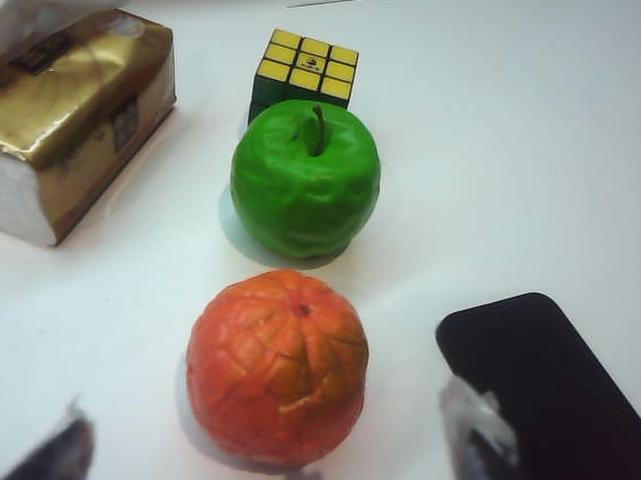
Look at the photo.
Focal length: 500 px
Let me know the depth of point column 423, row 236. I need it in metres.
Around 0.316 metres.

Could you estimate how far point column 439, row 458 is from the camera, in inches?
Around 9.0 inches.

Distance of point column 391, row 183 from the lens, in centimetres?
Around 34.1 centimetres.

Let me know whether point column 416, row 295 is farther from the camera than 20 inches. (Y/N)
N.

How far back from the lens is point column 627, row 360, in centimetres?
Around 28.7 centimetres.

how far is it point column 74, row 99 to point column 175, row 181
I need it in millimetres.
Around 74 millimetres.

